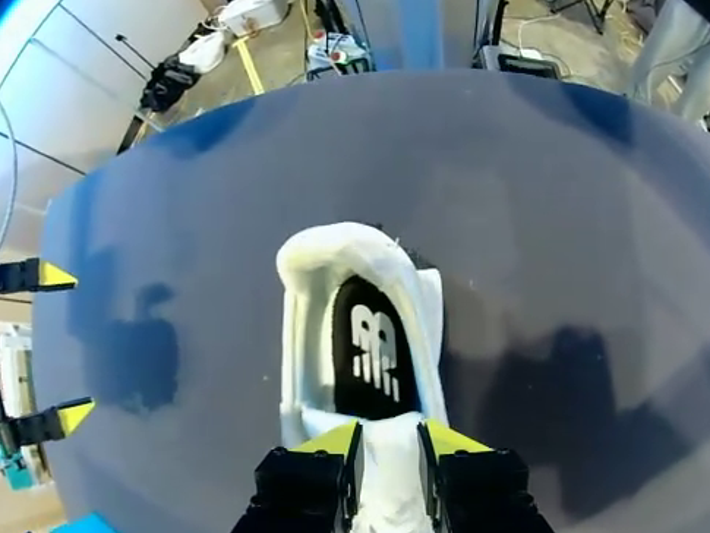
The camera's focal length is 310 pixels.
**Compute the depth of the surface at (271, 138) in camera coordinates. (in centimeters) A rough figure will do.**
Approx. 29 centimeters.

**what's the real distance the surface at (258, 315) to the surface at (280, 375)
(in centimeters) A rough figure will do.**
Approx. 5 centimeters.

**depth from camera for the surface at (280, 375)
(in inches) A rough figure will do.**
Approx. 9 inches.

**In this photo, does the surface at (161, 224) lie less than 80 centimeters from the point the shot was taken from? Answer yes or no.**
Yes.

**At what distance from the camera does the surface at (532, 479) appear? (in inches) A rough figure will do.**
Approx. 7 inches.

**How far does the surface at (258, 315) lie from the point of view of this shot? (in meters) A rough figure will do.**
Approx. 0.25 meters.

